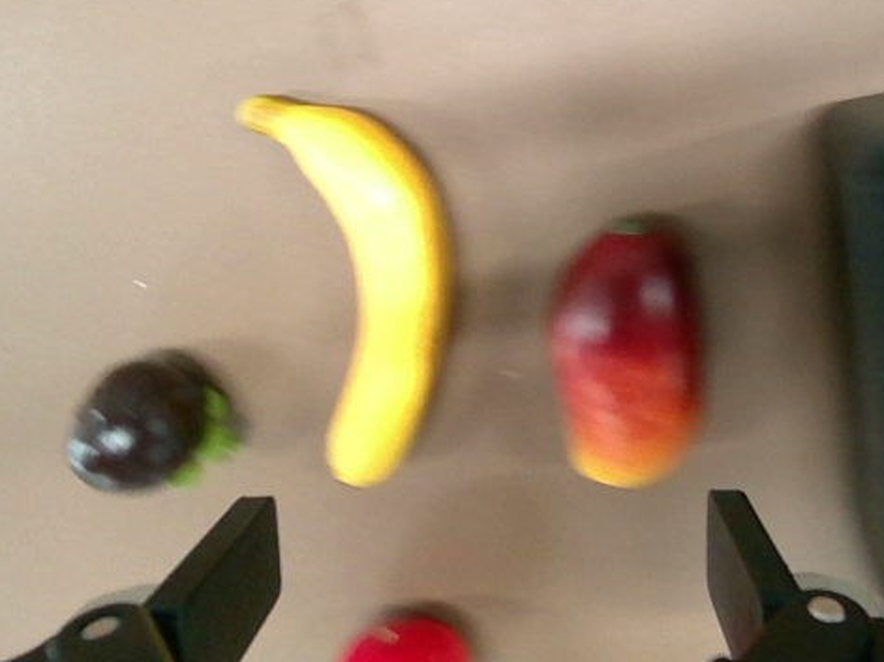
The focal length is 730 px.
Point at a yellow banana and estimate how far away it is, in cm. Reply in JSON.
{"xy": [385, 284], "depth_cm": 30.7}
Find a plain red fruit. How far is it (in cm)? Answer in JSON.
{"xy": [408, 649], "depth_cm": 37.0}
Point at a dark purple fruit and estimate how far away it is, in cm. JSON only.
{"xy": [141, 424], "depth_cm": 32.6}
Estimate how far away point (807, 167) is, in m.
0.31
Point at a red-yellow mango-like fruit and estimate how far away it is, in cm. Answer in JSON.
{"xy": [625, 353], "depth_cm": 28.3}
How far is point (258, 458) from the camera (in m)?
0.39
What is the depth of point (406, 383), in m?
0.32
